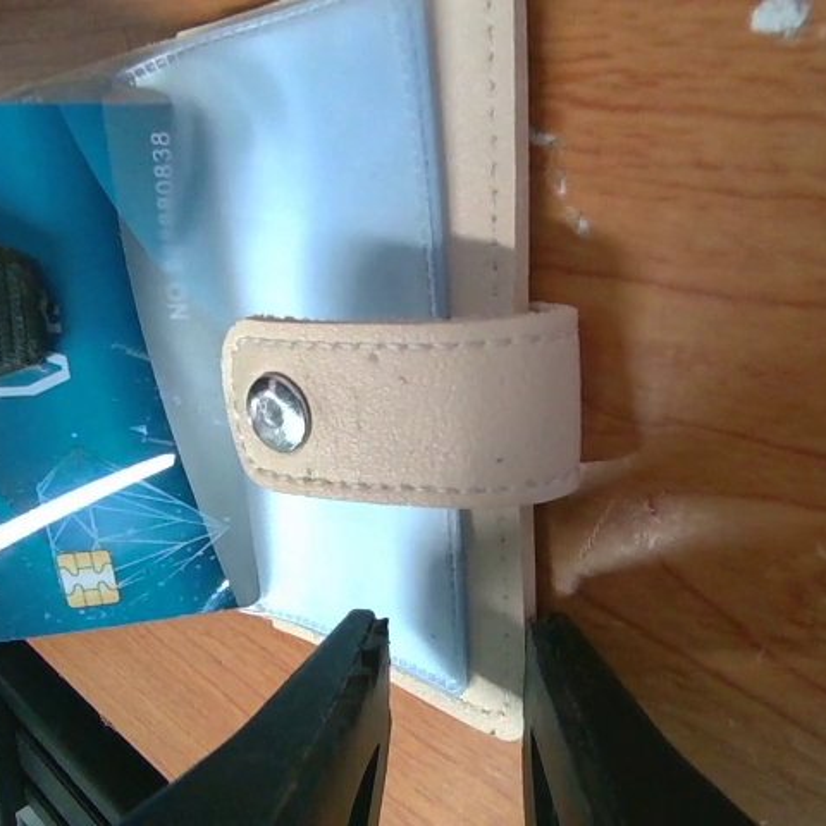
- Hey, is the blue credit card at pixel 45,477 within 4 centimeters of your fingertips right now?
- No.
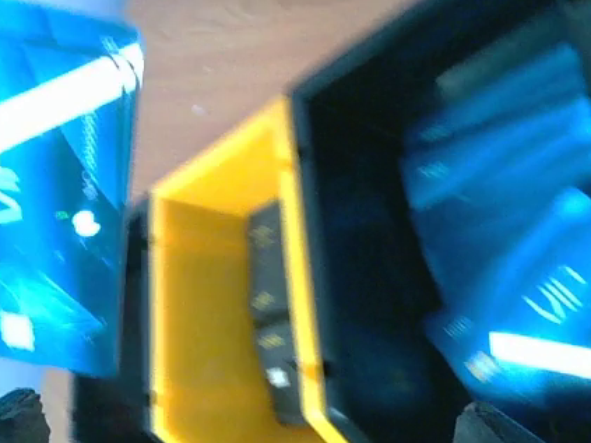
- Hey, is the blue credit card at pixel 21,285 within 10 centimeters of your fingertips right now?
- Yes.
